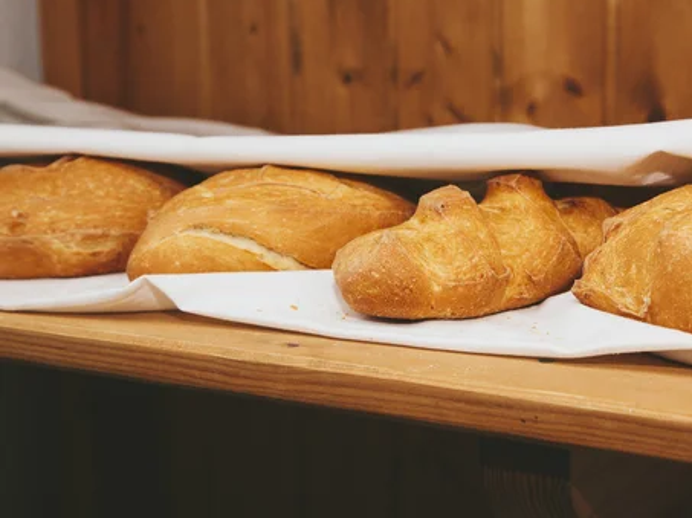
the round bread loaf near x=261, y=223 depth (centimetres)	111.8
